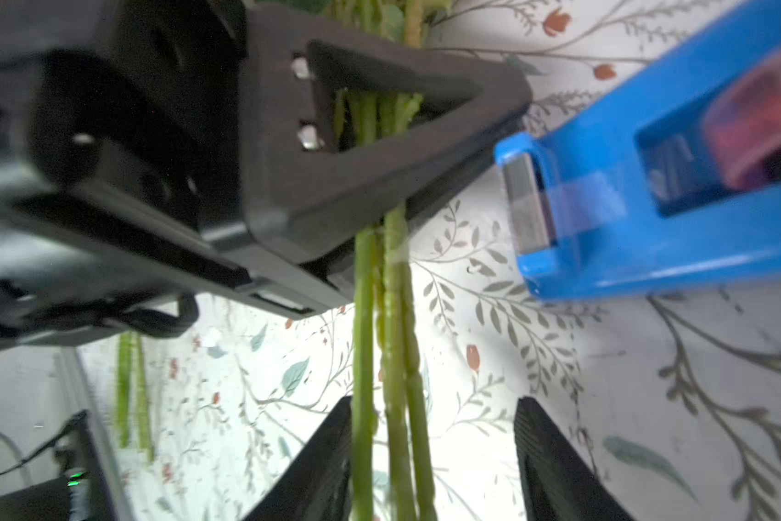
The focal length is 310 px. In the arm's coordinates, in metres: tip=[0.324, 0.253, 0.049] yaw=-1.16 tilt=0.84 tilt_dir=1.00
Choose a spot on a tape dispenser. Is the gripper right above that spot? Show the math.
Tape dispenser: at (668, 248)
Spot straight below the gripper: (438, 416)
Error right in the picture ≈ 0.062 m
Error up in the picture ≈ 0.044 m
Picture right, in the arm's axes = (cos(yaw), sin(yaw)) = (cos(-1.16), sin(-1.16)) = (0.399, -0.917)
Picture up, in the arm's axes = (-sin(yaw), cos(yaw)) = (0.917, 0.399)
Move = error right × picture right + error up × picture up = 0.062 × (0.399, -0.917) + 0.044 × (0.917, 0.399) = (0.065, -0.039) m
Target = tip + move = (0.324, 0.253) + (0.065, -0.039) = (0.389, 0.214) m
Length of the move = √(0.065² + (-0.039)²) = 0.076 m
Lined up (within 0.02 m)? 0.076 ≥ 0.02, so no
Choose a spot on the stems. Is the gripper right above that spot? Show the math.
Stems: at (395, 334)
Spot straight below the gripper: (438, 416)
Error right in the picture ≈ -0.002 m
Error up in the picture ≈ 0.024 m
Picture right, in the arm's axes = (cos(yaw), sin(yaw)) = (cos(-1.16), sin(-1.16)) = (0.399, -0.917)
Picture up, in the arm's axes = (-sin(yaw), cos(yaw)) = (0.917, 0.399)
Move = error right × picture right + error up × picture up = -0.002 × (0.399, -0.917) + 0.024 × (0.917, 0.399) = (0.021, 0.011) m
Target = tip + move = (0.324, 0.253) + (0.021, 0.011) = (0.345, 0.264) m
Length of the move = √(0.021² + 0.011²) = 0.024 m
Lined up (within 0.02 m)? 0.024 ≥ 0.02, so no
